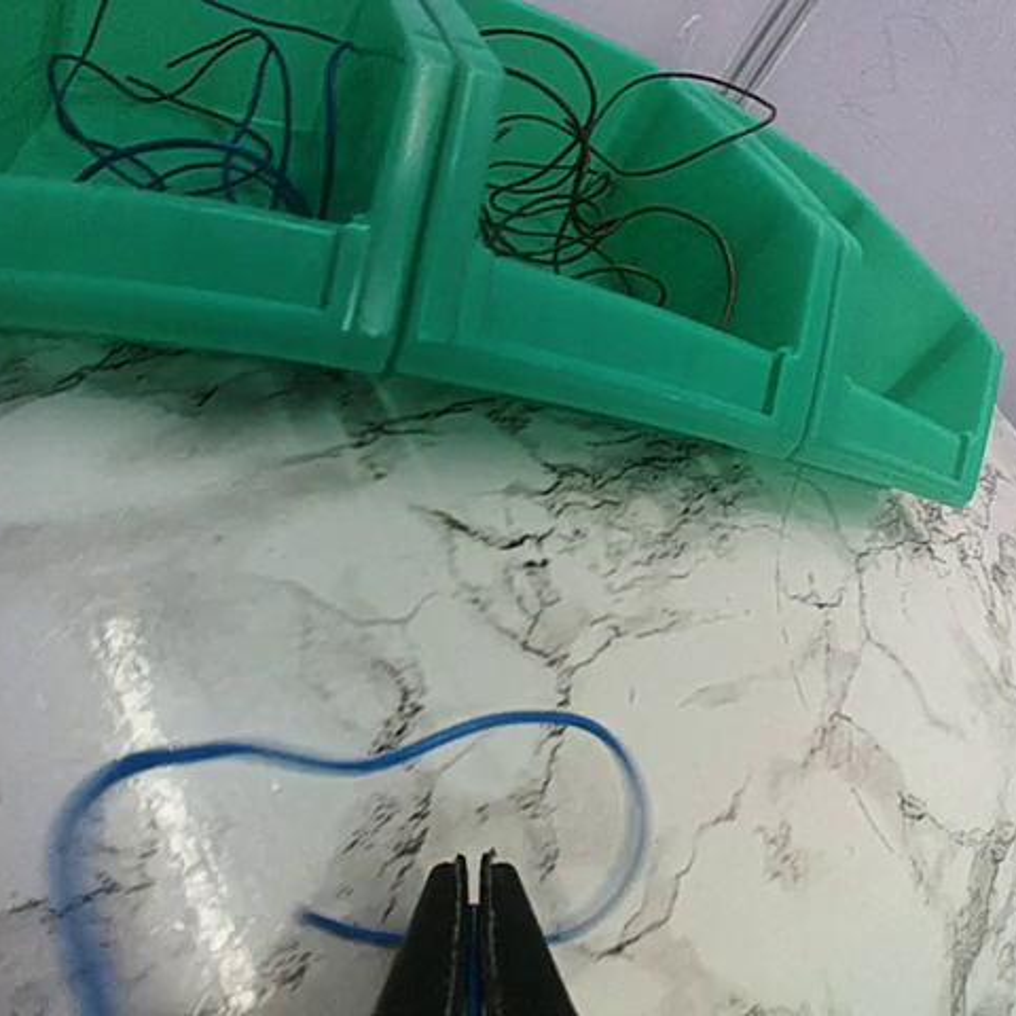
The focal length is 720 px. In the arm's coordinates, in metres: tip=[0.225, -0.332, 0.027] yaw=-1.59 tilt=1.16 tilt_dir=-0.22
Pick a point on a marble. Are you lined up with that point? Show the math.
Marble: pixel (62, 551)
Where the gripper would land, going straight down: (426, 910)
Gap right in the picture ≈ -0.073 m
Gap up in the picture ≈ 0.054 m
Picture right, in the arm's axes = (cos(yaw), sin(yaw)) = (cos(-1.59), sin(-1.59)) = (-0.019, -1.000)
Picture up, in the arm's axes = (-sin(yaw), cos(yaw)) = (1.000, -0.019)
Move = gap right × picture right + gap up × picture up = -0.073 × (-0.019, -1.000) + 0.054 × (1.000, -0.019) = (0.055, 0.072) m
New position = tip + move = (0.225, -0.332) + (0.055, 0.072) = (0.280, -0.260) m
Distance to move = √(0.055² + 0.072²) = 0.091 m
Lined up (within 0.02 m)? 0.091 ≥ 0.02, so no
